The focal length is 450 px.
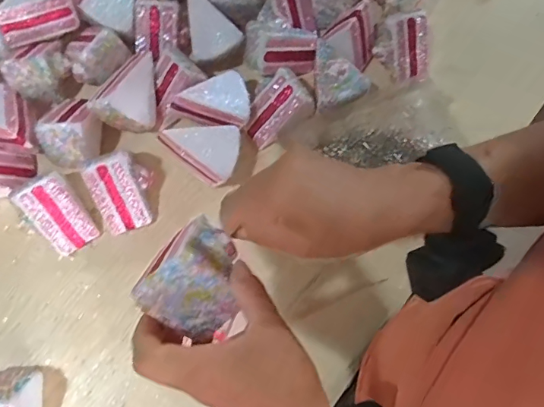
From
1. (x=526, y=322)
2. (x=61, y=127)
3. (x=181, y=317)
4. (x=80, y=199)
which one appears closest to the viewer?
(x=526, y=322)

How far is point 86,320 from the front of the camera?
51.4 centimetres

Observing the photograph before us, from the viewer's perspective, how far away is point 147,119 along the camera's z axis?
0.532m

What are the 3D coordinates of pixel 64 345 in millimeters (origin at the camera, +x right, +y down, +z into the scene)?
(-232, 159, 507)

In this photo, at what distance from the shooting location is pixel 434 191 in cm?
28.5

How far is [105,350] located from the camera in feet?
1.648

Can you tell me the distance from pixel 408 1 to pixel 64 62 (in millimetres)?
459

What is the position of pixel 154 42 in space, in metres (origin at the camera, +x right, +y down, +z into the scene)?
(-0.148, -0.204, 0.572)

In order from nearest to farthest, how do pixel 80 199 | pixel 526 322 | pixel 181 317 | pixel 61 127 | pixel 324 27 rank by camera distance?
pixel 526 322
pixel 181 317
pixel 61 127
pixel 80 199
pixel 324 27

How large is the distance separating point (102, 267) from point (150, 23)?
304 mm

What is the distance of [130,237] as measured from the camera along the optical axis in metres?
0.543

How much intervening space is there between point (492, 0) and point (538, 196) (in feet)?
1.735

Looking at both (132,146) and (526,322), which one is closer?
(526,322)

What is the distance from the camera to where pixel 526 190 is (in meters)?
0.307

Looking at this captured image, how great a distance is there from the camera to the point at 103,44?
0.540 meters

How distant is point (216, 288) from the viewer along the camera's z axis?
0.301 meters

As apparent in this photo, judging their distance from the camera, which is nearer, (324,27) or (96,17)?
(96,17)

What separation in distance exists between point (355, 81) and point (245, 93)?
5.28 inches

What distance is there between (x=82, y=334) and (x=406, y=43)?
530mm

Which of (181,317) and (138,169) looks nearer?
(181,317)

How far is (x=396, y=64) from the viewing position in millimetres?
602

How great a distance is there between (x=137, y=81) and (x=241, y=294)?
334 millimetres

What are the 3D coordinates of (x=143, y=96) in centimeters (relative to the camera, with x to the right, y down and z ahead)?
(-14.9, -12.5, 52.9)
